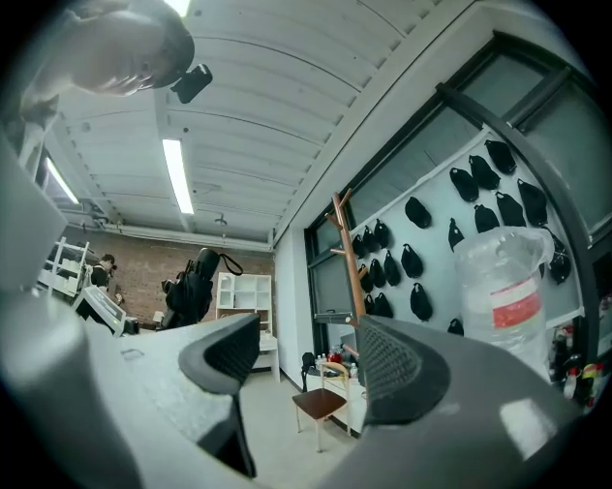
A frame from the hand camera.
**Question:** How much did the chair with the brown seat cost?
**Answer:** The photo can't show its price.

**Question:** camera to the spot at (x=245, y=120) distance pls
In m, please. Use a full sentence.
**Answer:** The distance between the camera and the spot at (x=245, y=120) comes out to 1.16 m.

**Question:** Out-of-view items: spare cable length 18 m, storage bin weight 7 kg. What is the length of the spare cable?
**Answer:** The spare cable is 18 m long.

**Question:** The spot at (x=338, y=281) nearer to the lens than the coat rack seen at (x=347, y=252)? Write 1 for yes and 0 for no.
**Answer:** 0

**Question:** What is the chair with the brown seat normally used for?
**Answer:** It is normally used for sitting on.

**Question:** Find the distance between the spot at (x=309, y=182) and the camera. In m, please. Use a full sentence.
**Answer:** The distance from the camera to the spot at (x=309, y=182) is 1.89 m.

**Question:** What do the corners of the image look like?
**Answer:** The corners are dark, as if seen through a round wide-angle lens.

